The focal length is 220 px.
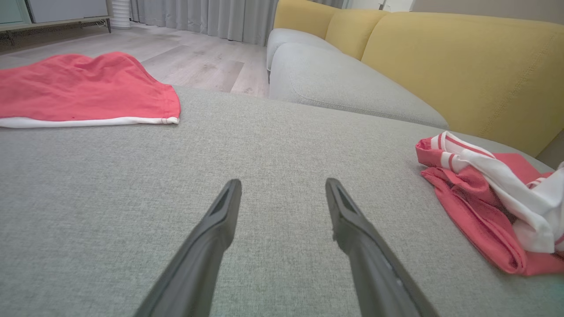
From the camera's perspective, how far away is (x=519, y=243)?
18.2 centimetres

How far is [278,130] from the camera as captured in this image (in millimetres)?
294

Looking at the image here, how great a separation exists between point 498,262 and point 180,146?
31.9 cm

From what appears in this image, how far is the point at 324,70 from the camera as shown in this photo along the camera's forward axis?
0.796m

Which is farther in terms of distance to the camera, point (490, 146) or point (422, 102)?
point (422, 102)

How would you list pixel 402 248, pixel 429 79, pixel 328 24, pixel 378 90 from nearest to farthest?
pixel 402 248 < pixel 378 90 < pixel 429 79 < pixel 328 24

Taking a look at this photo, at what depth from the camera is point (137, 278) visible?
131mm

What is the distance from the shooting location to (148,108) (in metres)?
0.274

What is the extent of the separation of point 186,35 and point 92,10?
3.841 ft

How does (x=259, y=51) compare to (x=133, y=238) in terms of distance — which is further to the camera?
(x=259, y=51)

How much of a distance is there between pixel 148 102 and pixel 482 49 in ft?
3.187

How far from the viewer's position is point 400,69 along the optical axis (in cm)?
108.0

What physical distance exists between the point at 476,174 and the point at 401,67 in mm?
1090

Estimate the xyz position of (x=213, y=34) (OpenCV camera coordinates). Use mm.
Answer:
(-1063, -2100, 3298)

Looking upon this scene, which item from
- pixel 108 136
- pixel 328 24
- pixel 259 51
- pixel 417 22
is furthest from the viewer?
pixel 259 51

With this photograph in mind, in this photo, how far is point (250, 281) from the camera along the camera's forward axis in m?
0.142

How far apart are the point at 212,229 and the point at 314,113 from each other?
33.4cm

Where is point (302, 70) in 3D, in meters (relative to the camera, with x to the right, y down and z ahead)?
(0.078, -0.355, 0.774)

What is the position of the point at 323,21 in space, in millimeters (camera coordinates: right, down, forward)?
(495, -1720, 2471)

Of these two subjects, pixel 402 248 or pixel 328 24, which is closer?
pixel 402 248

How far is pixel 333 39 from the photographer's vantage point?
87.50 inches

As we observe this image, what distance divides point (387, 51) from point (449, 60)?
51.7 cm

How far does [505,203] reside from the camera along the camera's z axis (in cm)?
19.5
